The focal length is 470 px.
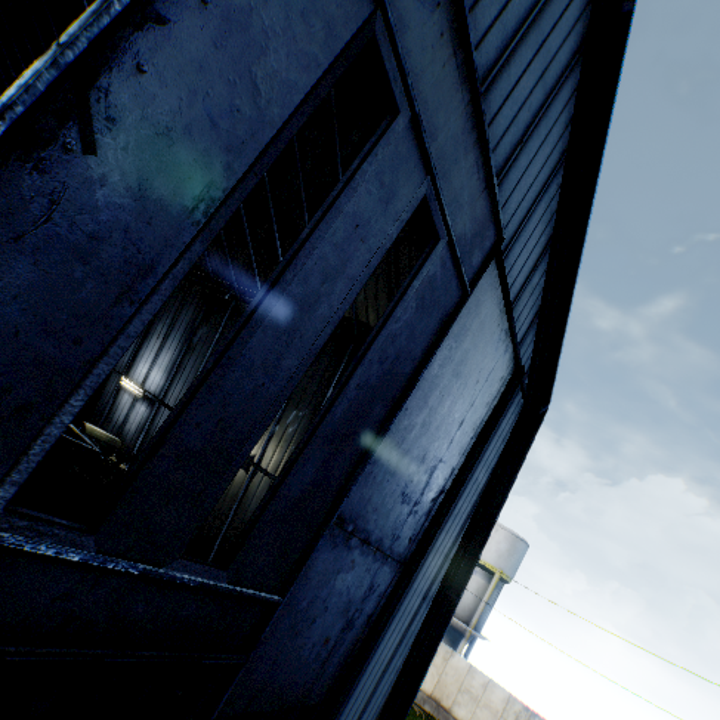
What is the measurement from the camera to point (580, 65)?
739cm

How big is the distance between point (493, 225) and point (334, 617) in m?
5.95

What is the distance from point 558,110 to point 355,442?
226 inches

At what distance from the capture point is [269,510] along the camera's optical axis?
14.8 ft

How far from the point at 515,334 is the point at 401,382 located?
12.5ft

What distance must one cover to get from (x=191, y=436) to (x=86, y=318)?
122 cm

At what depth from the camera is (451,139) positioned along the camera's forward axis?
16.5 ft

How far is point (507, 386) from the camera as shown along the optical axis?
9.49 metres

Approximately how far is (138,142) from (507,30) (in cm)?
474

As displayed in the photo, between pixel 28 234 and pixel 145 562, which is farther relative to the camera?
pixel 145 562

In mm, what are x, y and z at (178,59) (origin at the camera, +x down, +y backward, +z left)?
(-1643, -2640, 1005)

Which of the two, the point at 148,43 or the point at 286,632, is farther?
the point at 286,632

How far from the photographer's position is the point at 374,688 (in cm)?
936

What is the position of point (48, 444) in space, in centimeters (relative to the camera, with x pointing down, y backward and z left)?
(50, -265, 183)

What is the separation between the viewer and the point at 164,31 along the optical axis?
8.35ft

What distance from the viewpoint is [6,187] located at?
217 cm

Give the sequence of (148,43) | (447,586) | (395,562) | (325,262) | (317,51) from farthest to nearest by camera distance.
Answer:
(447,586) > (395,562) > (325,262) > (317,51) > (148,43)

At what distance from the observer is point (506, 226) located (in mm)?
7166

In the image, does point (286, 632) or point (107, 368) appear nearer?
point (107, 368)

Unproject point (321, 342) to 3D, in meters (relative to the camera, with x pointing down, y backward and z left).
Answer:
(-0.15, -4.35, 0.36)

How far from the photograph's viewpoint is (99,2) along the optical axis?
7.72ft

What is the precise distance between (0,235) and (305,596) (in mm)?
5305

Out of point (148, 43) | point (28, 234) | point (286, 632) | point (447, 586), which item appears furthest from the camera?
point (447, 586)
